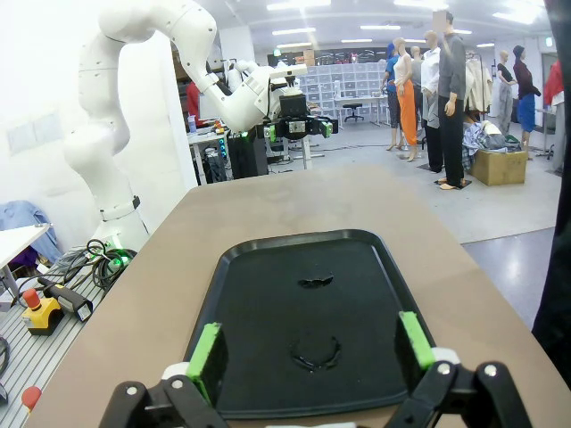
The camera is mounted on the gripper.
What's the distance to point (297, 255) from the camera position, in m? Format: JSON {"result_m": 0.515}
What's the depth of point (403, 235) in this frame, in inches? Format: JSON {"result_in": 20.6}
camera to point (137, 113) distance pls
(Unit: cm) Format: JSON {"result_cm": 163.0}
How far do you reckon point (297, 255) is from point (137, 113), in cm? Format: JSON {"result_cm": 158.1}
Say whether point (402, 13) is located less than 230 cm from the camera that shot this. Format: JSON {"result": false}
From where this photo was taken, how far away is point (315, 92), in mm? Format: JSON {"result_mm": 5471}
